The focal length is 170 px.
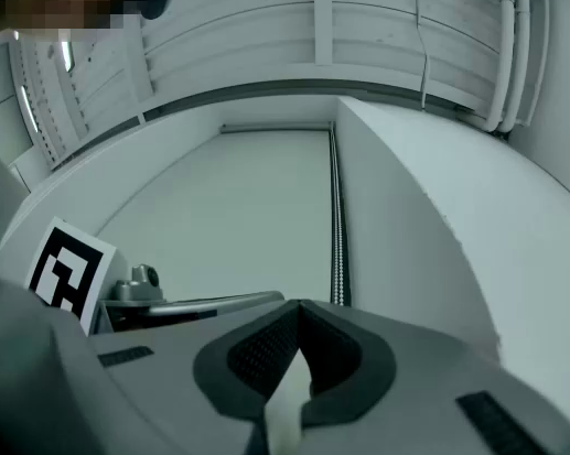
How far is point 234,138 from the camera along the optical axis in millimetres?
891

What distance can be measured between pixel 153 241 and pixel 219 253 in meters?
0.212

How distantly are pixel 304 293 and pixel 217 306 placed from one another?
20.1 centimetres

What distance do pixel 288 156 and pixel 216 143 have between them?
0.490 metres

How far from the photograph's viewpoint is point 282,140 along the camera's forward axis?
2.633 ft

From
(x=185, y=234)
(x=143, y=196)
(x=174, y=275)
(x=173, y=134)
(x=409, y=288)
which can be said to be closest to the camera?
(x=409, y=288)

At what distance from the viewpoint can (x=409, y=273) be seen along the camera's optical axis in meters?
0.120

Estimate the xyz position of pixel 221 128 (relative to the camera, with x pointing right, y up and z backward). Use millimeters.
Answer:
(-444, 663, -989)

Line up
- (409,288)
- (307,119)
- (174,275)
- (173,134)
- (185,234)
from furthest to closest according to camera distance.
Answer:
(307,119) → (173,134) → (185,234) → (174,275) → (409,288)

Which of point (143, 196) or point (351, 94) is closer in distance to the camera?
point (143, 196)

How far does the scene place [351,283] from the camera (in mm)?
309

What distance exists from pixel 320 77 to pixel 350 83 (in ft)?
0.975

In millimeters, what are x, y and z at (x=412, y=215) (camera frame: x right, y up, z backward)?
(109, 9, -120)

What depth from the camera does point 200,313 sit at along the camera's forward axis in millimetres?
105

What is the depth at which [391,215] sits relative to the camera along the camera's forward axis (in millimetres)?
160

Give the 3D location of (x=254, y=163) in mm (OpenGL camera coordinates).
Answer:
(-126, 254, -635)

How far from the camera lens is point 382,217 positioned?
0.613ft

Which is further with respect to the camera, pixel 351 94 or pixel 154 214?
pixel 351 94

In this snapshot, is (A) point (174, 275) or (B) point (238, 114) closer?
(A) point (174, 275)

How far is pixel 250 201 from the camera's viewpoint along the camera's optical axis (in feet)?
1.540

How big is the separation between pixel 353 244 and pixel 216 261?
0.949ft

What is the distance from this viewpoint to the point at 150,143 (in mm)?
579

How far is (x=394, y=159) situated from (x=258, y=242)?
30.1cm
